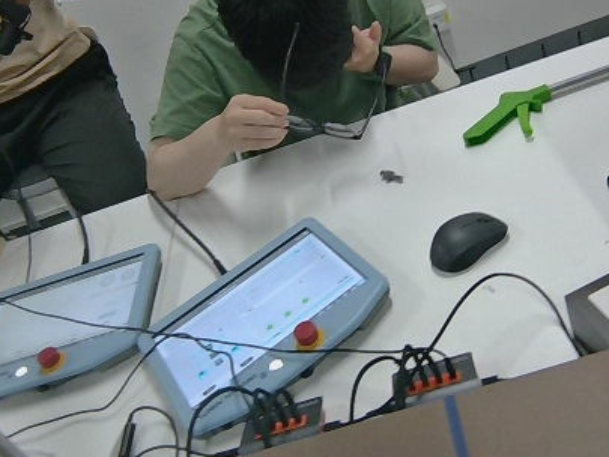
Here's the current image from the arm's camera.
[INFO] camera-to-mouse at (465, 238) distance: 878 millimetres
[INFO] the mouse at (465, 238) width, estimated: 61 millimetres
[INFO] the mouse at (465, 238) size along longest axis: 100 millimetres
